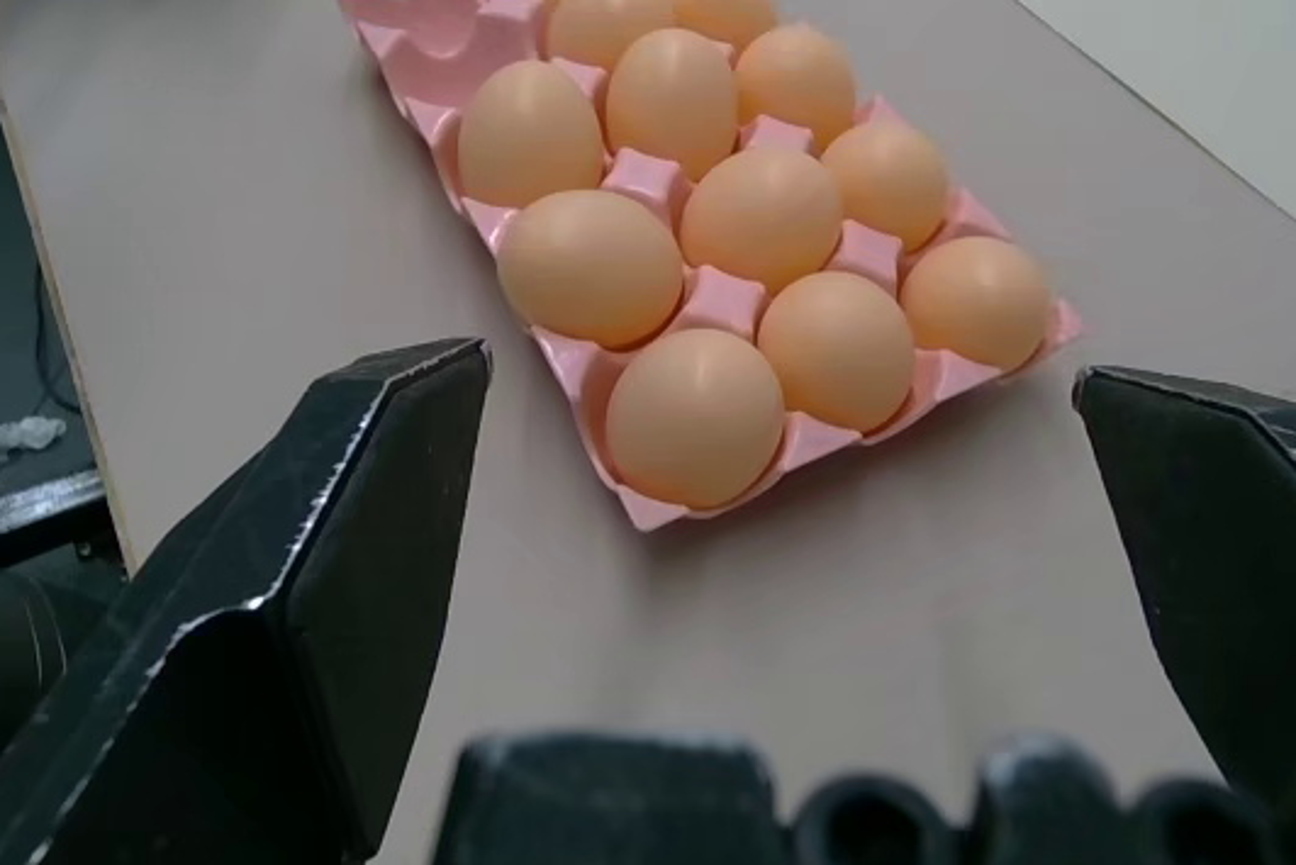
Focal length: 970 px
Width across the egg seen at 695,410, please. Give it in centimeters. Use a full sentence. A gripper closing on the egg seen at 695,410 needs an opening of about 3.9 centimeters.
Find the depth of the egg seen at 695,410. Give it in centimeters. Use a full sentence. The egg seen at 695,410 lies at roughly 21.0 centimeters from the camera.
